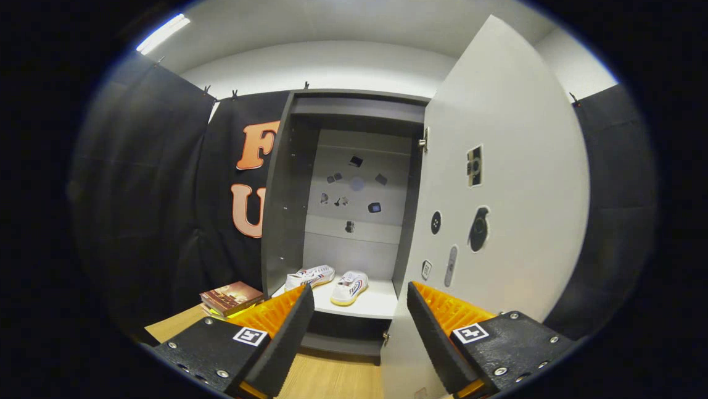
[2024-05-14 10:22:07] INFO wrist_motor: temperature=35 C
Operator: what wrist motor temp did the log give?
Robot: The log gives a wrist motor temperature of 35 C.
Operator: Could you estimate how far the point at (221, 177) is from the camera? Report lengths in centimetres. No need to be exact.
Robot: In this image, the depth of the point at (221, 177) is roughly 102 centimeters.
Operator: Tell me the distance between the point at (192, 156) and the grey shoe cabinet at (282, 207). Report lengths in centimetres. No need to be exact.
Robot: The real-world distance between the point at (192, 156) and the grey shoe cabinet at (282, 207) is approximately 97 centimeters.
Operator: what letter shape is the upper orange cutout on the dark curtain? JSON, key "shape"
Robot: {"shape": "F"}
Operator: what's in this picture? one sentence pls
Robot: A fisheye view past two gripper fingers shows an open cabinet with a pair of white shoes on its shelf, dark curtains around it and large orange letters hanging to the left.
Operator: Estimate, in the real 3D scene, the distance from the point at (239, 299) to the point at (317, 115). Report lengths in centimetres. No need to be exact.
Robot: The distance from the point at (239, 299) to the point at (317, 115) is 84 centimeters.
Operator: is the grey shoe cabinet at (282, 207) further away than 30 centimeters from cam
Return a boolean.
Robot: true
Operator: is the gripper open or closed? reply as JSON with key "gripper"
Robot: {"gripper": "open"}
